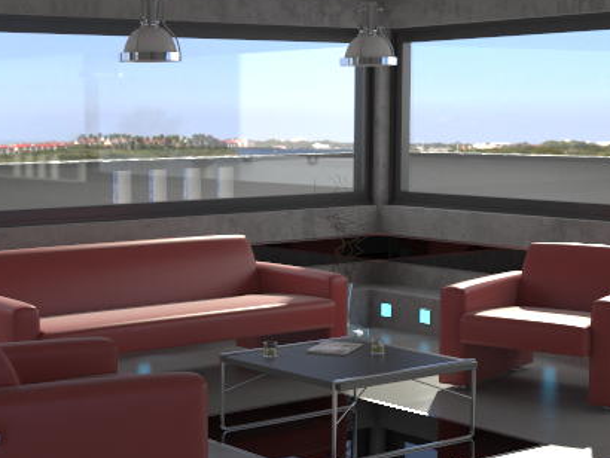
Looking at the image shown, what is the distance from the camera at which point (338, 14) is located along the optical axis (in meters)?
11.0

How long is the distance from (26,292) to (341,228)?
110 inches

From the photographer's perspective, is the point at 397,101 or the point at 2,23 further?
the point at 397,101

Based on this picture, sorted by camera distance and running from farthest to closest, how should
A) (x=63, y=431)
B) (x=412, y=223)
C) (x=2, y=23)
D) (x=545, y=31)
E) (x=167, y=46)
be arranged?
1. (x=412, y=223)
2. (x=545, y=31)
3. (x=2, y=23)
4. (x=167, y=46)
5. (x=63, y=431)

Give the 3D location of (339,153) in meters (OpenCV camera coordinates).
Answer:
(0.29, -0.64, 11.35)

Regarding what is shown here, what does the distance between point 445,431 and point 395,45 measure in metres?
4.81

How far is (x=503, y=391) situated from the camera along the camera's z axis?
8.51m

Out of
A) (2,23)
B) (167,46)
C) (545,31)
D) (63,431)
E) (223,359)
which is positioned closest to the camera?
(63,431)

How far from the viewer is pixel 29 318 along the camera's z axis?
746cm

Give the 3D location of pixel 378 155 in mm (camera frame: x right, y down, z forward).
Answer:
(618, -627, 11450)

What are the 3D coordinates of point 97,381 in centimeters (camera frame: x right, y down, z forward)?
(-85, 62, 534)

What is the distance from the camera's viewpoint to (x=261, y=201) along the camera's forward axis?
10750 mm

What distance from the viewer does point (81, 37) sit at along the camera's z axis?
9.60 m

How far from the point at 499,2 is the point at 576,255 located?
2.44 m

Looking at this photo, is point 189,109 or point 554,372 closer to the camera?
point 554,372

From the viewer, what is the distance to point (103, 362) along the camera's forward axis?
6.33 metres

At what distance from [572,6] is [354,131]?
2.30 metres

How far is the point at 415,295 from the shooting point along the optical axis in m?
10.7

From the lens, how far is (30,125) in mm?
9368

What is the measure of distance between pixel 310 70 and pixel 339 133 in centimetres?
62

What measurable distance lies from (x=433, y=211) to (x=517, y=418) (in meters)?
3.46

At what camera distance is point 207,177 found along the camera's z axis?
34.3 ft

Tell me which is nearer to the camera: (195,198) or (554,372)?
(554,372)
